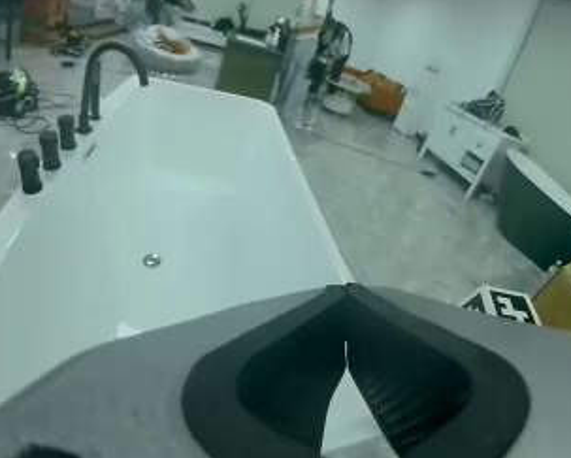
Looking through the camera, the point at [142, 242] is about 43.8 inches away.
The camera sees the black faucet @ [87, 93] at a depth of 26.9 inches.
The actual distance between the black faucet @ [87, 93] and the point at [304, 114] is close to 115.0 inches.
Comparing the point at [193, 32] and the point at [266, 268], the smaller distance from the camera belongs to the point at [266, 268].
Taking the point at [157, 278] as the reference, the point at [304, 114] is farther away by 88.7 inches.
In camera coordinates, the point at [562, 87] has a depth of 73.3 inches.
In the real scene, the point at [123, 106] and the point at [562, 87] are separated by 146.6 inches, point to point.
